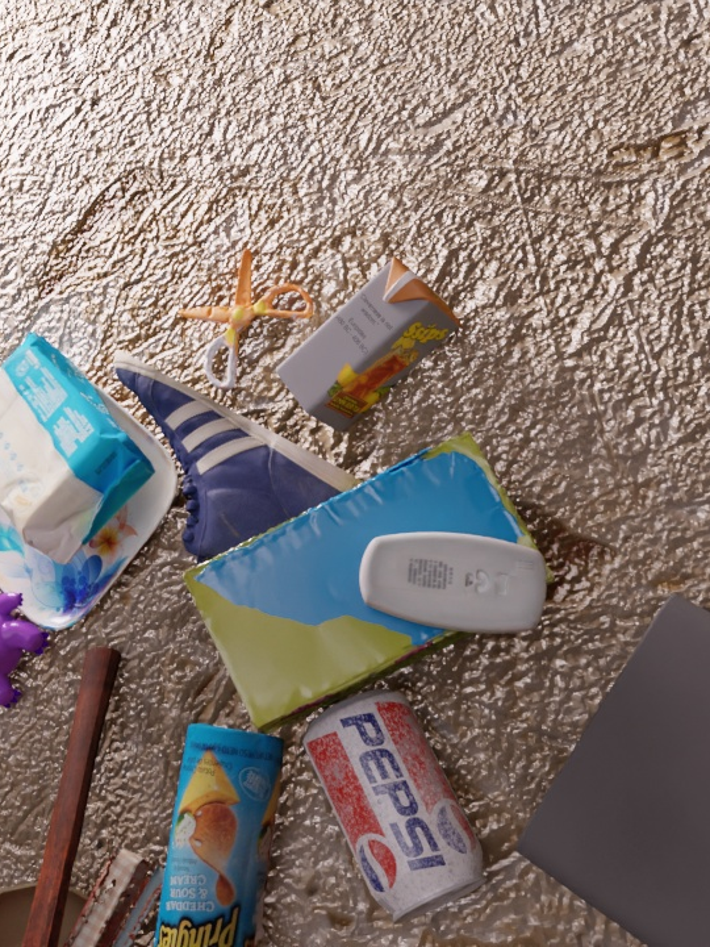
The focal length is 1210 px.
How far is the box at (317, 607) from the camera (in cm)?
81.6
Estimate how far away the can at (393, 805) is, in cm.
80.2
